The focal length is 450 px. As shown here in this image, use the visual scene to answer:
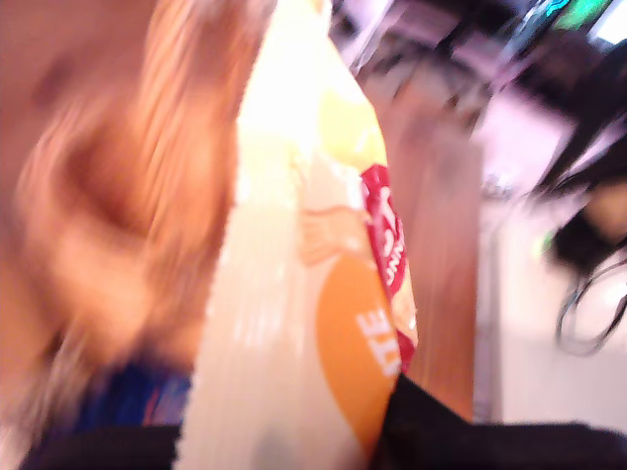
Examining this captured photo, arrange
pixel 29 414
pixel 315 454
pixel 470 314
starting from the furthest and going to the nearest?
pixel 470 314
pixel 29 414
pixel 315 454

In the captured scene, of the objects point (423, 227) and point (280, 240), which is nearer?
point (280, 240)

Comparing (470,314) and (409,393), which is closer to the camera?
(409,393)

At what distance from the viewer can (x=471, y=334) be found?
1.451ft

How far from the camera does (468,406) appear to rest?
39.4 cm

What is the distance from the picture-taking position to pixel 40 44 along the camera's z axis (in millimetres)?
502

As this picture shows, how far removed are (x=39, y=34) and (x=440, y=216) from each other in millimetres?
503

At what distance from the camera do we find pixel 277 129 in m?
0.073

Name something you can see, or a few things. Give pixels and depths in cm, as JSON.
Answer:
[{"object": "pouch", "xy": [314, 295], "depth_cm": 6.5}]

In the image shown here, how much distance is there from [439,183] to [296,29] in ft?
1.693

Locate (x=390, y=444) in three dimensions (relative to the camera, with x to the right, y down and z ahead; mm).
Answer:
(13, 35, 74)

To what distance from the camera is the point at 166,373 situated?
29.0cm

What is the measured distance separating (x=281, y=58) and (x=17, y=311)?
0.876 ft

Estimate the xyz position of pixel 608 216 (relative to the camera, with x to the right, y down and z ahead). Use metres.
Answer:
(0.207, -0.013, 0.312)

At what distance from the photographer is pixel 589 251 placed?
332mm

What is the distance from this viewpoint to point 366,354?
0.235ft

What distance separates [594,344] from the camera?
0.476 m

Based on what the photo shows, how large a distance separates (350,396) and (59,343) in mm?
258
